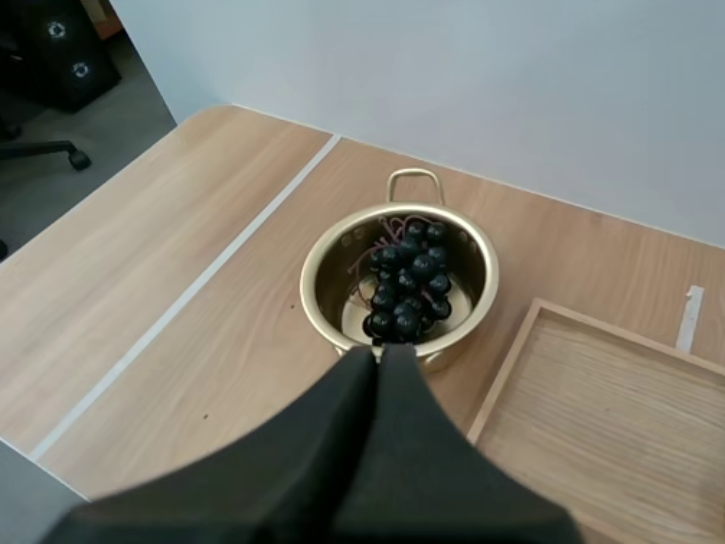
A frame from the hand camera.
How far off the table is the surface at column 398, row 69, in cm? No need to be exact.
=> 12
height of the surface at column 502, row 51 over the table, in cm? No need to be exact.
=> 17
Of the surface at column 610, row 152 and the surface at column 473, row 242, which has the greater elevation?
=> surface at column 610, row 152
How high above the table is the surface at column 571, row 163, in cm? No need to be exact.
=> 6
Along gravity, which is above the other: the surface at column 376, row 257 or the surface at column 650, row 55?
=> surface at column 650, row 55
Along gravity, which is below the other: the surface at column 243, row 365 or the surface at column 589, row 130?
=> surface at column 243, row 365
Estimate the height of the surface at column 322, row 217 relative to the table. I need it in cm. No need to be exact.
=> 0
